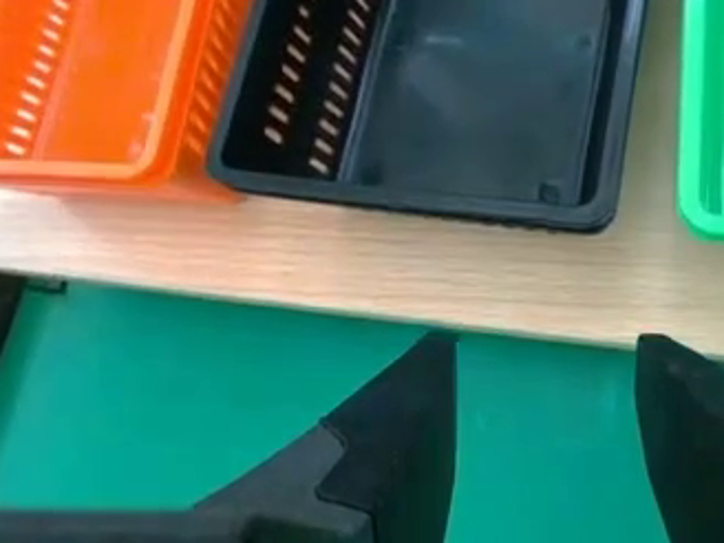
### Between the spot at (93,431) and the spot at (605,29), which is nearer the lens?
Weighing the spot at (605,29) against the spot at (93,431) for camera distance, the nearer is the spot at (605,29).

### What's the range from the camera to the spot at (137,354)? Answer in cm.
From the viewpoint of this photo, the spot at (137,354) is 32.9 cm away.

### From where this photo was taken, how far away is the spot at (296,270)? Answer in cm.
Along the camera's viewing axis, the spot at (296,270) is 26.0 cm out.

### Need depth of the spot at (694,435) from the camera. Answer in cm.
The spot at (694,435) appears at a camera distance of 7.7 cm.

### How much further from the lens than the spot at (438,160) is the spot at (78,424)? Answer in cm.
The spot at (78,424) is more remote from the camera than the spot at (438,160) by 8.5 cm.

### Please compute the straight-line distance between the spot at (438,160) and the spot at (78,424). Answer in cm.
In the real scene, the spot at (438,160) and the spot at (78,424) are separated by 19.8 cm, point to point.

